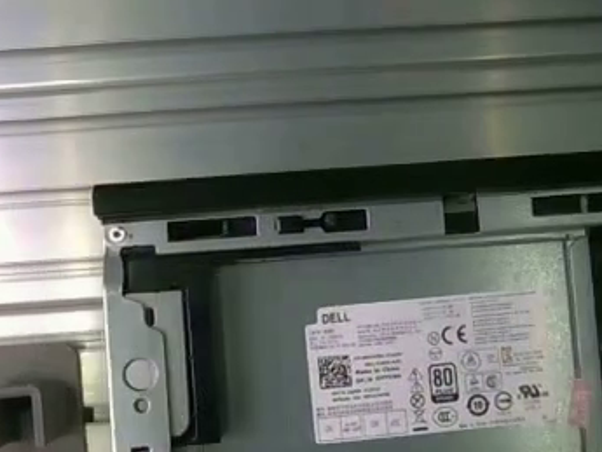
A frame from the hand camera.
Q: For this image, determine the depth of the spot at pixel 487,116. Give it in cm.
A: roughly 40.1 cm
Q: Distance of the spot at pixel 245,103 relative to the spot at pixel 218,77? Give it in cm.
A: roughly 2.1 cm
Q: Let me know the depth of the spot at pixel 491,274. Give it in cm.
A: roughly 22.3 cm
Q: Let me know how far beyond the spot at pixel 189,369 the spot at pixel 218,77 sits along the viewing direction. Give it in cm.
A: roughly 18.8 cm
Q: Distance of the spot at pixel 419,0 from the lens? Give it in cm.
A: roughly 40.6 cm
